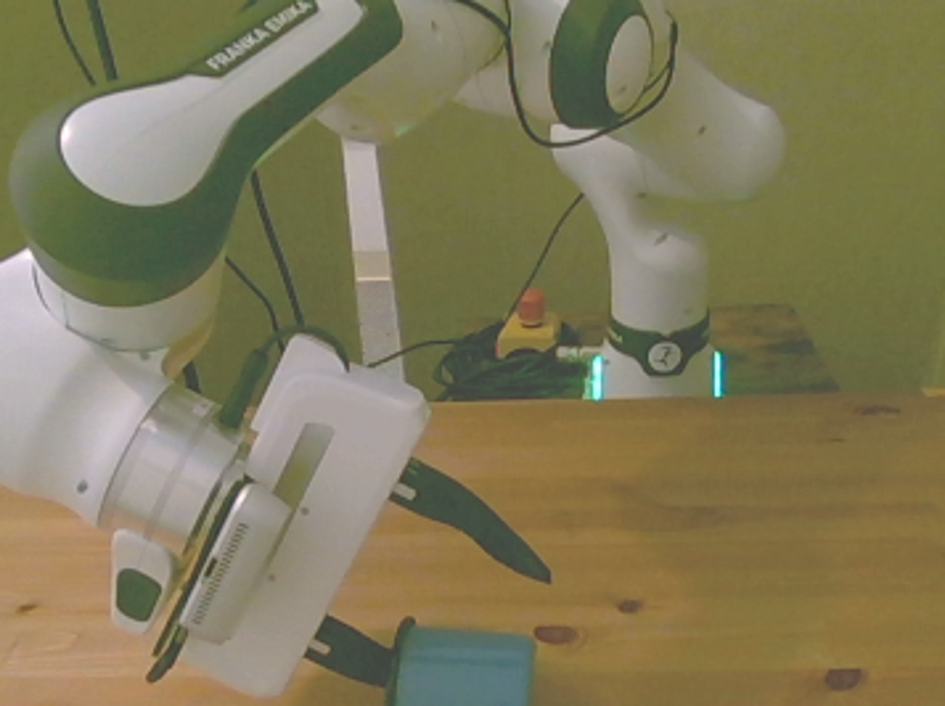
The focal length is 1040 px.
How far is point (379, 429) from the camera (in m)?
0.520
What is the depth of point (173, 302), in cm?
51.2
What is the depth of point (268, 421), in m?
0.520
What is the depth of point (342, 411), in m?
0.516
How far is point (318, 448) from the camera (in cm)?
52.7
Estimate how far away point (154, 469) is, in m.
0.508
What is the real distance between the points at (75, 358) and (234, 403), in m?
0.079
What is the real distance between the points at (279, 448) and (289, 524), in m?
0.043
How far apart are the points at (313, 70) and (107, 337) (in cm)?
17.8
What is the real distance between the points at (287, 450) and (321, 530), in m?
0.046
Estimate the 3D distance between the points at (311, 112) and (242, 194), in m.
0.178
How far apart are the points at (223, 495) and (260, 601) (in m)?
0.068
